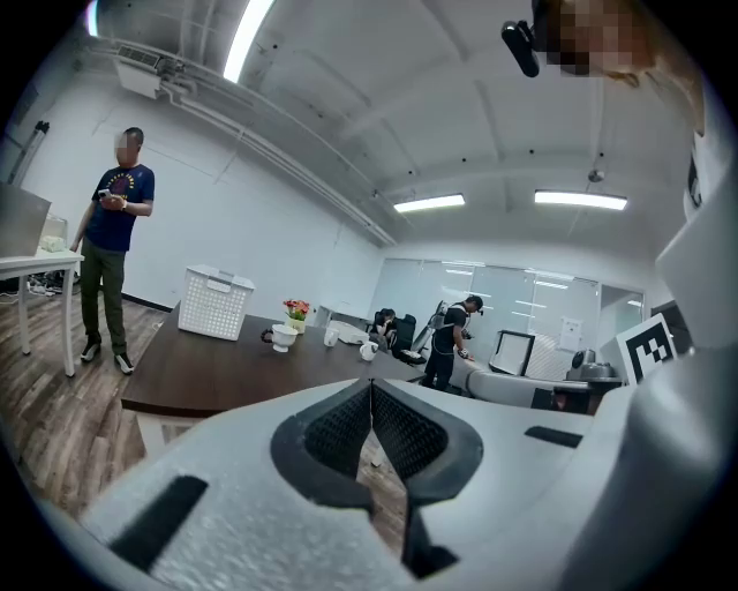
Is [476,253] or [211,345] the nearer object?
[211,345]

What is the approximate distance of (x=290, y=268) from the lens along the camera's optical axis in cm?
305.3

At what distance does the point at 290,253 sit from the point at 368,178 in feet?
7.358

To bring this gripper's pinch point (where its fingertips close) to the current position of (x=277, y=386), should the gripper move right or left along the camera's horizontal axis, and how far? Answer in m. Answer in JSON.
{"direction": "left", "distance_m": 0.254}

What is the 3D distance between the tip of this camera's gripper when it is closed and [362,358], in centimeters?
88.1

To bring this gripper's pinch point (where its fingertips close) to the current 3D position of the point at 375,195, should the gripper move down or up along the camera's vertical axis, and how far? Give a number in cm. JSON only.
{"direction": "up", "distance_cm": 172.0}

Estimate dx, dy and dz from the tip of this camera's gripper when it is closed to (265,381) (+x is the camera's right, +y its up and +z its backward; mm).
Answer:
(-287, -186, -294)

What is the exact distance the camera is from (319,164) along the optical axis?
2839mm

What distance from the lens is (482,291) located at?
272.2 cm

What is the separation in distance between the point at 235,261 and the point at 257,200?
1086mm

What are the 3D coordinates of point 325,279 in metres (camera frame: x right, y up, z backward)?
(-0.901, 0.296, -3.624)

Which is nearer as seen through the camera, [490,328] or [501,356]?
[501,356]

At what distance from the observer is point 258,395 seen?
338 millimetres

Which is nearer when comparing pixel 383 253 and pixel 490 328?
pixel 490 328

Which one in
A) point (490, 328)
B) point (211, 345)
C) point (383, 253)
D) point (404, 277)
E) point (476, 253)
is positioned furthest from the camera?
point (383, 253)

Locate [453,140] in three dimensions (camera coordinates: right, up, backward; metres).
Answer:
(1.326, 2.383, -2.005)

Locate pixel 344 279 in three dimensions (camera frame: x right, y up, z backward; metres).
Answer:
(-0.552, 0.320, -3.961)

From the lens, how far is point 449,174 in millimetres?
2480

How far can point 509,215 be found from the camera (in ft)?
8.600

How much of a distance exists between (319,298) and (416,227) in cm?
267.9

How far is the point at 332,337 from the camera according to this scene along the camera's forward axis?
0.919 meters

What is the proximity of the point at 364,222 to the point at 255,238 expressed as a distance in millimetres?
2180

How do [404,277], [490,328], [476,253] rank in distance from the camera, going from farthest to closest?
[404,277] → [476,253] → [490,328]

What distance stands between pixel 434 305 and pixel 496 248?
5.199ft

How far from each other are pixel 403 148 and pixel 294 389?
11.677 feet

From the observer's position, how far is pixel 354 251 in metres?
4.053

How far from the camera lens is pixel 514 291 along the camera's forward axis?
7.736 feet
